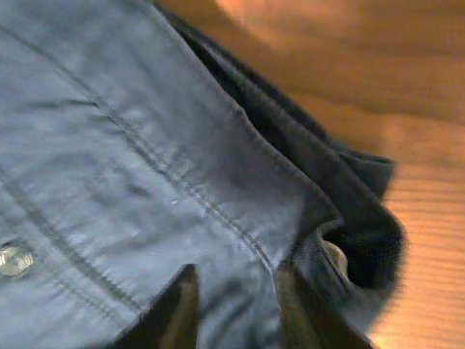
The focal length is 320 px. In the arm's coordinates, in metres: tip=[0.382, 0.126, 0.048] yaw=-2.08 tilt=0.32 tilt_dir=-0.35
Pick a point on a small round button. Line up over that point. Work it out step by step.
Small round button: at (14, 251)
Going straight down, the gripper lands at: (242, 239)
Offset right in the image ≈ -0.114 m
Offset up in the image ≈ -0.011 m
Image right, in the arm's axes = (cos(yaw), sin(yaw)) = (cos(-2.08), sin(-2.08)) = (-0.487, -0.873)
Image up, in the arm's axes = (-sin(yaw), cos(yaw)) = (0.873, -0.487)
Move = offset right × image right + offset up × image up = -0.114 × (-0.487, -0.873) + (-0.011) × (0.873, -0.487) = (0.046, 0.105) m
New position = tip + move = (0.382, 0.126) + (0.046, 0.105) = (0.428, 0.231) m
Distance to move = √(0.046² + 0.105²) = 0.115 m
Lined up already (within 0.02 m)? 0.115 ≥ 0.02, so no
